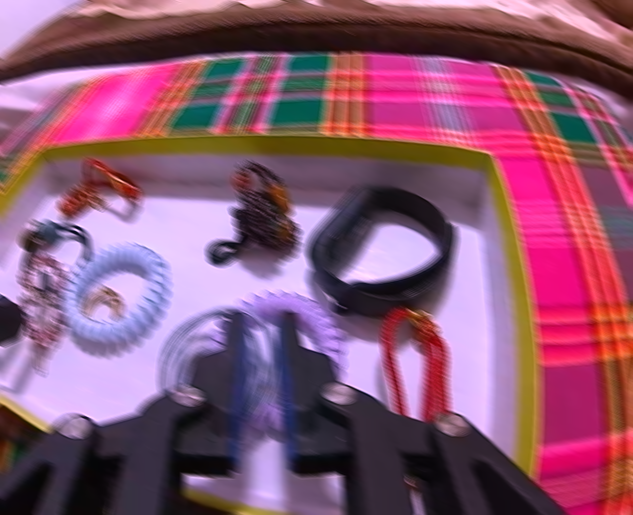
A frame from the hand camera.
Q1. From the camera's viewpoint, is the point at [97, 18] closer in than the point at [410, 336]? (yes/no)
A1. no

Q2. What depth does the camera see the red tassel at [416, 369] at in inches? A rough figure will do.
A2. roughly 5 in

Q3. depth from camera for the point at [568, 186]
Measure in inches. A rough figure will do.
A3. roughly 7 in

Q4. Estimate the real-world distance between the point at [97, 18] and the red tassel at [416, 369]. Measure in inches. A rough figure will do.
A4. roughly 32 in

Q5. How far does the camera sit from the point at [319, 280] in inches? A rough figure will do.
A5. roughly 6 in

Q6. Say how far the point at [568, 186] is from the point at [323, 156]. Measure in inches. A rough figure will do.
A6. roughly 6 in

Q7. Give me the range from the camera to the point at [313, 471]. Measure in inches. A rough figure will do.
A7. roughly 3 in

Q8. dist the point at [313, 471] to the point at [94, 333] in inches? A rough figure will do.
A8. roughly 5 in

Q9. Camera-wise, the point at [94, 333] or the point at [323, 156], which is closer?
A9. the point at [94, 333]

